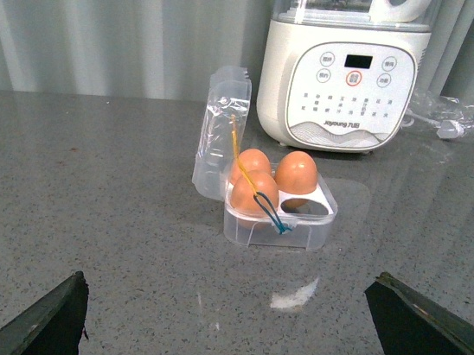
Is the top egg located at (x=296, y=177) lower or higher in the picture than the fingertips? Higher.
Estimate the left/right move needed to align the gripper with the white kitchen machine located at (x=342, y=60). Right by 16.9 cm.
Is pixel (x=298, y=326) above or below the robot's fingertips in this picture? Below.
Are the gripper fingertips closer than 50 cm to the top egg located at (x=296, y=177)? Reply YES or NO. YES.
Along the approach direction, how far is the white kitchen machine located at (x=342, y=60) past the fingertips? 37.8 cm.
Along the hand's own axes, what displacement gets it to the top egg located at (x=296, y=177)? Right by 8.7 cm, down by 6.7 cm and forward by 22.7 cm.
